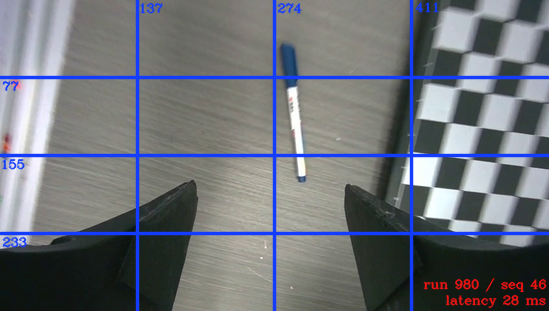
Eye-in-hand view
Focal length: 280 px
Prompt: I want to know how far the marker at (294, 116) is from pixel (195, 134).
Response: roughly 102 mm

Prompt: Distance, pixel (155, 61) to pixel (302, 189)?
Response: roughly 197 mm

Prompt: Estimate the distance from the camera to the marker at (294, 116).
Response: roughly 285 mm

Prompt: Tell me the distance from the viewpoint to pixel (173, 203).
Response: roughly 116 mm

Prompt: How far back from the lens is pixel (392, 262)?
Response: roughly 90 mm

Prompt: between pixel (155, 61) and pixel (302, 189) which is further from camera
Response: pixel (302, 189)

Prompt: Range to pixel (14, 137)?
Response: roughly 264 mm

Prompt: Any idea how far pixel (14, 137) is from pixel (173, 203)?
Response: roughly 256 mm

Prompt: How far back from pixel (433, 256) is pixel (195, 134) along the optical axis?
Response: roughly 217 mm

